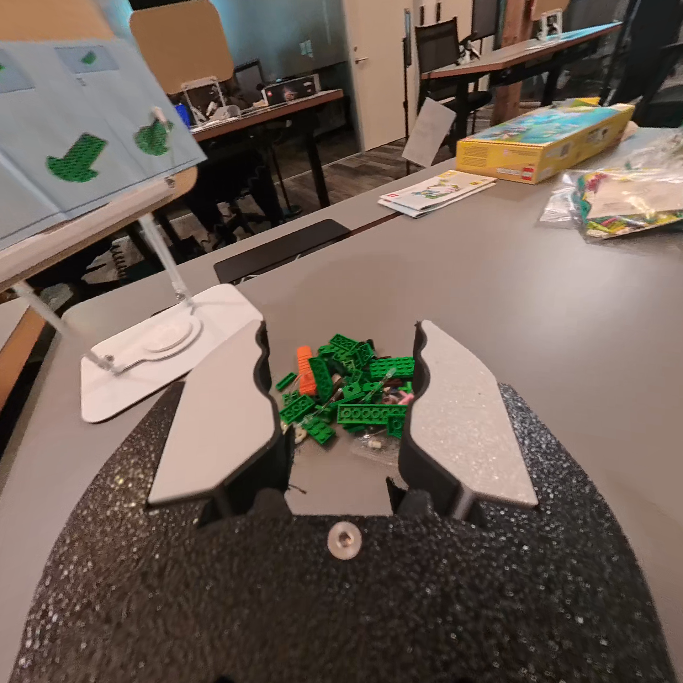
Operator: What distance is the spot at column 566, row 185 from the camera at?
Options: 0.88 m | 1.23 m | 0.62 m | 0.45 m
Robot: 0.45 m
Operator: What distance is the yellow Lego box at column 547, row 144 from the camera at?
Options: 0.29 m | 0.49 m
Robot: 0.49 m
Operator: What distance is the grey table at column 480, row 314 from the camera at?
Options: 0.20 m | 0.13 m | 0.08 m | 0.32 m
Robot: 0.32 m
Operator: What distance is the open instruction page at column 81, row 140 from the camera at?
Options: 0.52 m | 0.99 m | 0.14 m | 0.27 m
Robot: 0.27 m
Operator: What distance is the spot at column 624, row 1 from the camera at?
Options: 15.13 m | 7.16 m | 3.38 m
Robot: 3.38 m
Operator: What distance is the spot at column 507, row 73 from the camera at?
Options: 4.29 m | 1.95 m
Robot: 1.95 m
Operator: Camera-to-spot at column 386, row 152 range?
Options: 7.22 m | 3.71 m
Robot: 3.71 m
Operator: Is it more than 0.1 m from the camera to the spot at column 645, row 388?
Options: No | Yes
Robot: Yes
